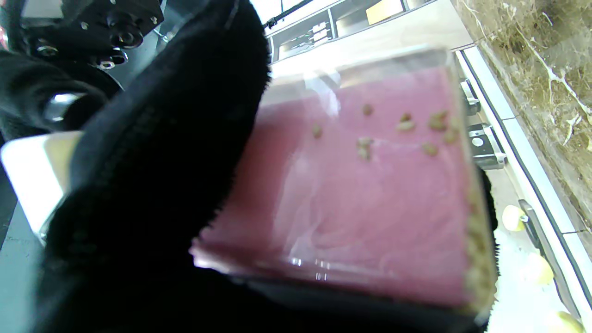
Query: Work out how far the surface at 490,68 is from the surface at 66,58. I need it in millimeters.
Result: roughly 754 mm
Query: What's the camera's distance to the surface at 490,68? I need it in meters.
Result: About 0.587 m from the camera.
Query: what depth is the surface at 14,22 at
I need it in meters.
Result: The surface at 14,22 sits about 0.139 m away.
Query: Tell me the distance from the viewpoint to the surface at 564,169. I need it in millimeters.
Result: It's 382 mm away.
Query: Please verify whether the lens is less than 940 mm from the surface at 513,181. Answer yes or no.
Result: Yes
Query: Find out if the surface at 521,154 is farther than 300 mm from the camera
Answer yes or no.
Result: Yes
